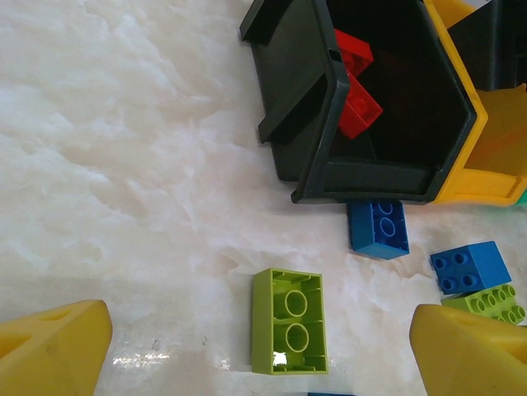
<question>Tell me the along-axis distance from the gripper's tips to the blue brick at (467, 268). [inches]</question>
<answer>About 4.7 in</answer>
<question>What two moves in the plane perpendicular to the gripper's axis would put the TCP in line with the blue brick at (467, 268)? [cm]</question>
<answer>Right by 15.0 cm, down by 7.4 cm</answer>
